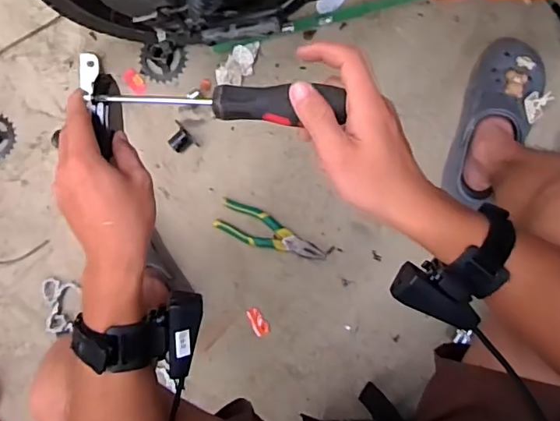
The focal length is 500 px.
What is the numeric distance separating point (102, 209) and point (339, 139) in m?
0.183

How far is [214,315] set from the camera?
922 mm

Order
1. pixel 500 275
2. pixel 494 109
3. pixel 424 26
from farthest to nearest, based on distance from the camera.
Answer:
pixel 424 26
pixel 494 109
pixel 500 275

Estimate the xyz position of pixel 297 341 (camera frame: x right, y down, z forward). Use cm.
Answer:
(3.0, 23.0, 88.2)

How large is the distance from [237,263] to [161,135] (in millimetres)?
267

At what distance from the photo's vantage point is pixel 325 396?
0.871 meters

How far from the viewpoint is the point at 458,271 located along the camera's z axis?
382 mm

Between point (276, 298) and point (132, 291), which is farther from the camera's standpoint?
point (276, 298)

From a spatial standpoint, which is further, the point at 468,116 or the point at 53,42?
the point at 53,42

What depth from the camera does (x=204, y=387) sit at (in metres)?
0.913

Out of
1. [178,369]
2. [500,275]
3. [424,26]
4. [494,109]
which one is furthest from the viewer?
[424,26]

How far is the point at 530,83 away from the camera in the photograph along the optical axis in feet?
2.633

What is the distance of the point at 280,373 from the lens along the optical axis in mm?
886

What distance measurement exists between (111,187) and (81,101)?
0.087 metres

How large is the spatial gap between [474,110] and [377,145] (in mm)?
529

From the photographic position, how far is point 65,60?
3.023 ft

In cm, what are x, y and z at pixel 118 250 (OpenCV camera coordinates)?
(-12.2, 3.0, 37.7)

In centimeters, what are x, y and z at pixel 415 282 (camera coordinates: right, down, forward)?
(10.8, 5.8, 40.6)

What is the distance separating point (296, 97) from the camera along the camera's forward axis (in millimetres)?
367

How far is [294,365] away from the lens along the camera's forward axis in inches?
34.71

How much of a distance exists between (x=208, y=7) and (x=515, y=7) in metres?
0.547

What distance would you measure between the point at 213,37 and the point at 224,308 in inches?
18.89

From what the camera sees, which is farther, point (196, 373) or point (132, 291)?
point (196, 373)
